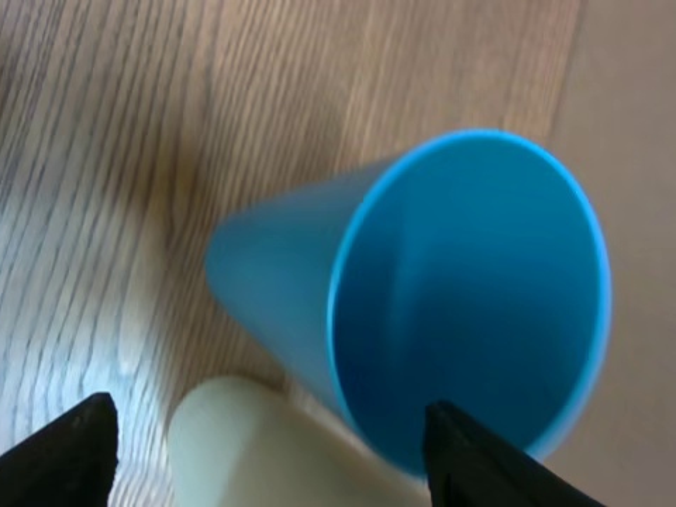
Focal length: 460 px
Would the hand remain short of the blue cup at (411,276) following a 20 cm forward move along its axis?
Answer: No.
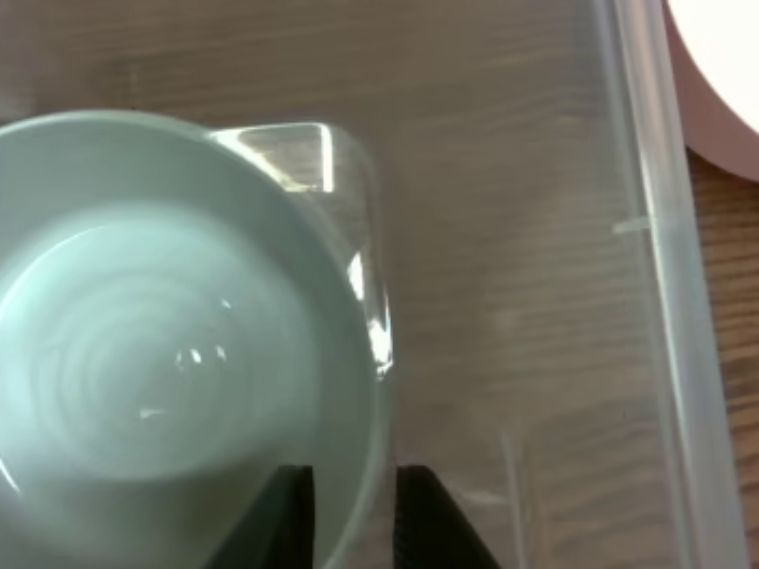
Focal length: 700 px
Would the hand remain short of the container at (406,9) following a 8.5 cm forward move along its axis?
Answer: Yes.
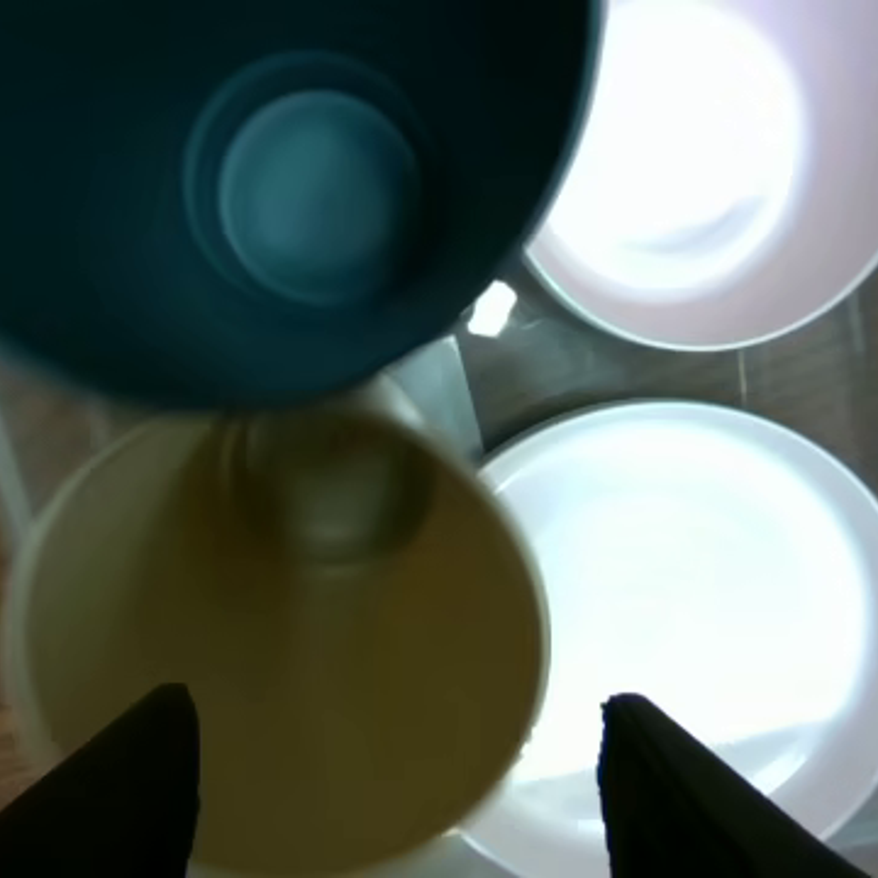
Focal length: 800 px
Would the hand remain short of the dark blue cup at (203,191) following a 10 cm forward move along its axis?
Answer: Yes.
